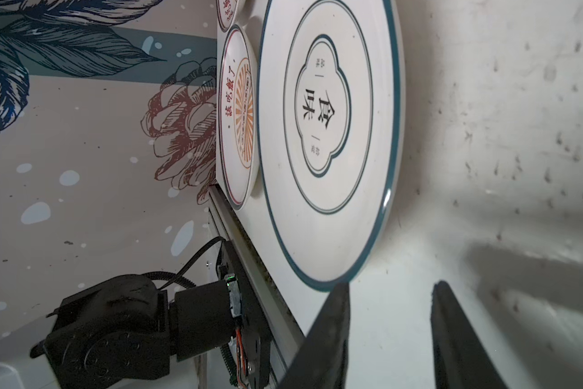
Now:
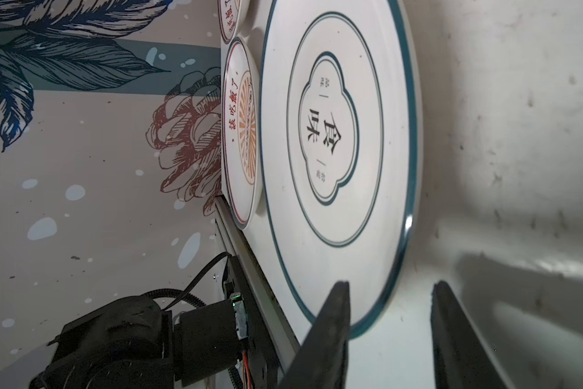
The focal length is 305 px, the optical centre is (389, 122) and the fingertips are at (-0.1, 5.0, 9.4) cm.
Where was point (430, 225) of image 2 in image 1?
[413, 183]
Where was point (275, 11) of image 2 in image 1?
out of view
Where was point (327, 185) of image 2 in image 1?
[320, 158]
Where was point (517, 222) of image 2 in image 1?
[484, 171]
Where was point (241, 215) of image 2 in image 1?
[237, 197]
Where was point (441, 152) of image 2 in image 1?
[422, 118]
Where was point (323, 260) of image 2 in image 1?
[315, 227]
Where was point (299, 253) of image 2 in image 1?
[293, 224]
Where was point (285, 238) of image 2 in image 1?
[280, 211]
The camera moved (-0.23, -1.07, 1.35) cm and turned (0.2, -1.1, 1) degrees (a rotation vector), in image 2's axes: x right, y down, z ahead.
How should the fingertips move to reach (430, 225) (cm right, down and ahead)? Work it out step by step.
Match in image 1: (413, 183)
Lens distortion: small
Corrected for the turn = (413, 183) rotated by (-0.2, 1.1, -1) degrees = (420, 184)
Parallax in y = 184 - 225 = -41 px
Pixels from centre = 184 - 122 = 62 px
Depth = (focal length · move down - pixels from centre · move ahead) / parallax = (305 · (-1.07) - 62 · 1.35) / (-41) = (-326.35 - 83.7) / (-41) = -410.05 / (-41) = 10.0 cm
Right of the camera ≈ 1.4 cm
Down from the camera ≈ 3.2 cm
Offset = (right, down, depth) - fingertips = (1.4, 3.2, 10.0) - (-0.1, 5.0, 9.4) = (1.5, -1.8, 0.6) cm
Is that point where the fingertips would close? maybe
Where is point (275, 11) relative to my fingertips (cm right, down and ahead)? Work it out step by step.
Match in image 1: out of view, so can't triangulate
Estimated depth ≈ 19.7 cm
Right of the camera ≈ -7.4 cm
Down from the camera ≈ -6.7 cm
Offset = (right, down, depth) - fingertips = (-7.4, -6.7, 19.7) - (-0.1, 5.0, 9.4) = (-7.3, -11.7, 10.3) cm
Is that point where the fingertips would close? no
